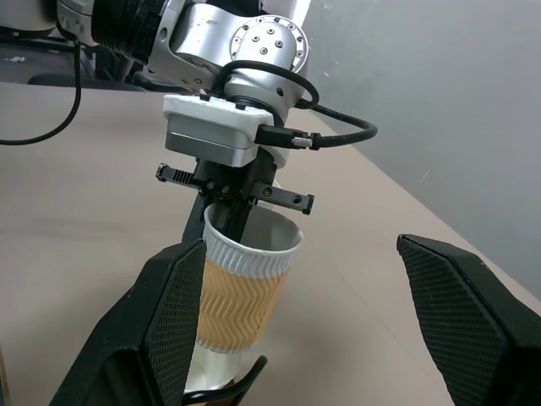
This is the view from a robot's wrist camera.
Query: In terms of distance to the camera, which is greater: pixel x=204, y=72 or pixel x=404, y=249?
Result: Pixel x=204, y=72.
Query: In terms of distance to the camera, which is greater: pixel x=216, y=137 or pixel x=205, y=362?
Result: Pixel x=205, y=362.
Query: How far does pixel x=267, y=72 sit from pixel x=204, y=72? Measure in centimetres.
Result: 5.2 cm.
